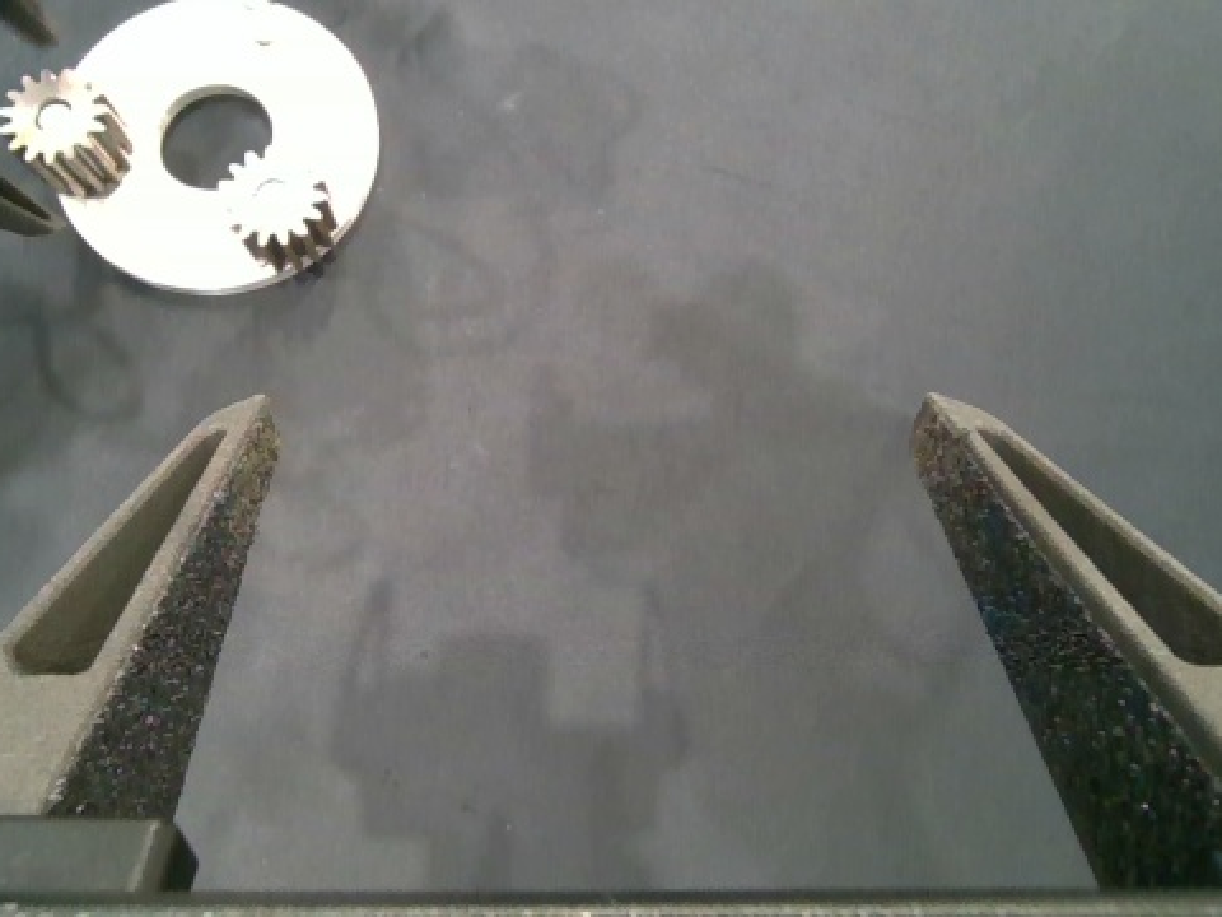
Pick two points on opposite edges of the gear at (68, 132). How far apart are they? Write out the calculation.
True span: about 4.0 cm
Edges: (36, 169), (101, 95)
Span in pixels = sqrt((101 - 36)^2 + (169 - 95)^2) = 98 px
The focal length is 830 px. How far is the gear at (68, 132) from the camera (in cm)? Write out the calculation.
Distance from the camera = focal length * true span / span in pixels = 830 * 4.0 / 98 = 33.9 cm
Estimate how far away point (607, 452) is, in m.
0.338
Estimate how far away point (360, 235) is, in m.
0.353
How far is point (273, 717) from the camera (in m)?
0.315
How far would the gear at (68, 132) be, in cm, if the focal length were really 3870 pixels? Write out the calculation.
Distance from the camera = focal length * true span / span in pixels = 3870 * 4.0 / 98 = 158.0 cm
